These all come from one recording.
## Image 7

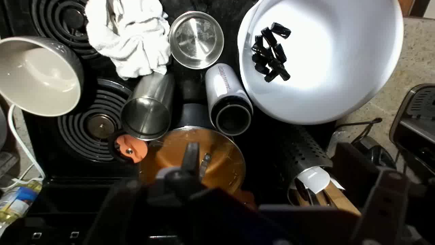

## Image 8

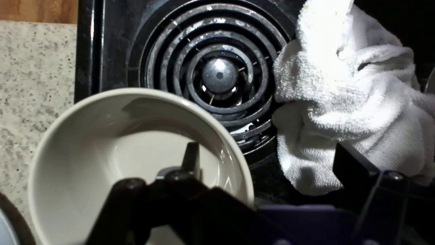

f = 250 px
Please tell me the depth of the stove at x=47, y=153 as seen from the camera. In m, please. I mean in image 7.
0.622 m.

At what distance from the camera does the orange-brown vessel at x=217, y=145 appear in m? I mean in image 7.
0.529 m.

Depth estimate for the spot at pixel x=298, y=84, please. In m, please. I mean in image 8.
0.174 m.

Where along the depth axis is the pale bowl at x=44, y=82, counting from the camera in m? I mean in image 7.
0.528 m.

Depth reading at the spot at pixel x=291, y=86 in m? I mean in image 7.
0.579 m.

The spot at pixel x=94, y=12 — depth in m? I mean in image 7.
0.416 m.

